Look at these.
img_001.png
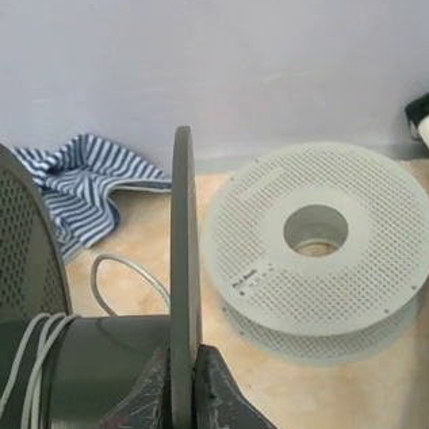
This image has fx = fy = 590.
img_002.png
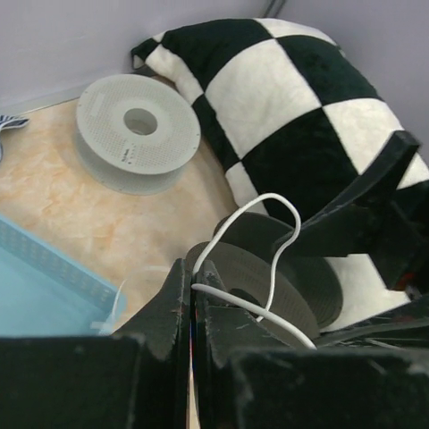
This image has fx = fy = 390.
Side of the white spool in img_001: right.
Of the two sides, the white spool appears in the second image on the left.
